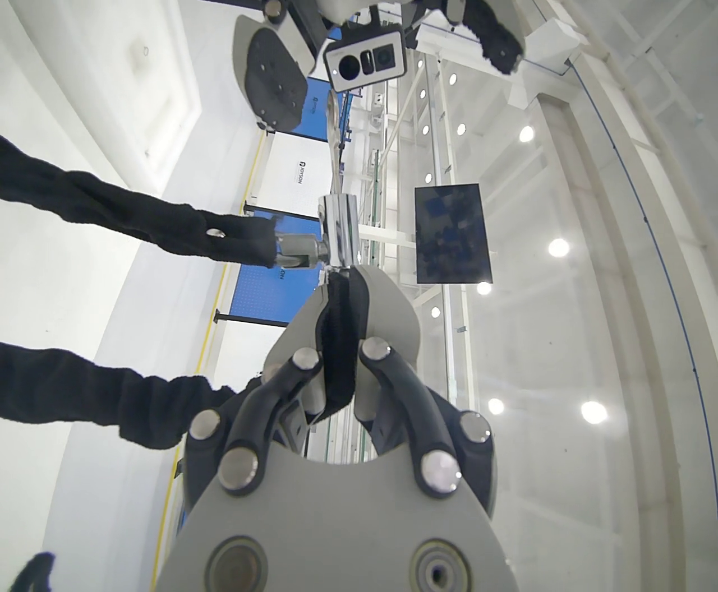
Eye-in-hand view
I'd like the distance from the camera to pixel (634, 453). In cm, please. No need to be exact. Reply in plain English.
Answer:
It's about 261 centimeters away.
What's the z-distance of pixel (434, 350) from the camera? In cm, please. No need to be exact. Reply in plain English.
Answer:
Close to 416 centimeters.
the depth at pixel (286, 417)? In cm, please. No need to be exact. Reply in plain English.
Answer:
Looks like 8 centimeters.
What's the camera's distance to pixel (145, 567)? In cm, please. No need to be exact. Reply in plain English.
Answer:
It's about 170 centimeters away.
